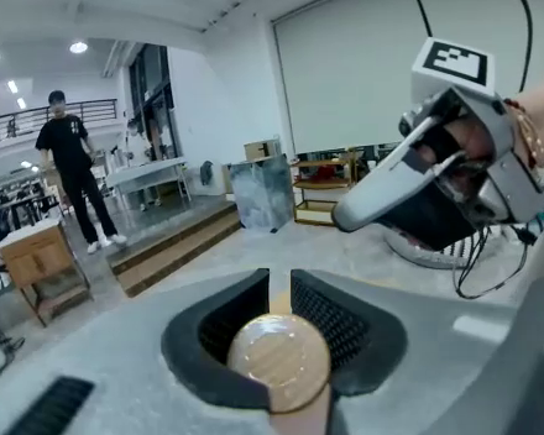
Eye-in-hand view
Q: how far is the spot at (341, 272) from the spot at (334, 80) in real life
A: 1.96 m
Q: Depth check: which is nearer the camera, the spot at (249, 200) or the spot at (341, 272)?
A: The spot at (341, 272)
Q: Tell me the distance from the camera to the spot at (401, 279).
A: 1.09 m
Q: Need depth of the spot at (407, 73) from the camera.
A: 1.24 m
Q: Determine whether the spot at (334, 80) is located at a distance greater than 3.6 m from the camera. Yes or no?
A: No
